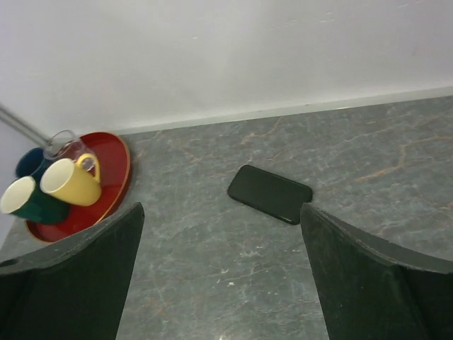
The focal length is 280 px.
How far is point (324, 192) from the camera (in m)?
0.488
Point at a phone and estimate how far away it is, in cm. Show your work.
Position in the image: (266, 191)
Endpoints: (262, 211), (277, 175)
Apparent size = √((277 - 262)² + (211 - 175)²) = 39 px
Physical size ≈ 7.4 cm
Depth = focal length × physical size / apparent size = 280 × 7.4 / 39 = 53.1 cm
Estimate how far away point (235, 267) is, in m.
0.472
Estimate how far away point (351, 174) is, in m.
0.488
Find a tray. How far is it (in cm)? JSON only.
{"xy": [110, 150], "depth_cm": 71.8}
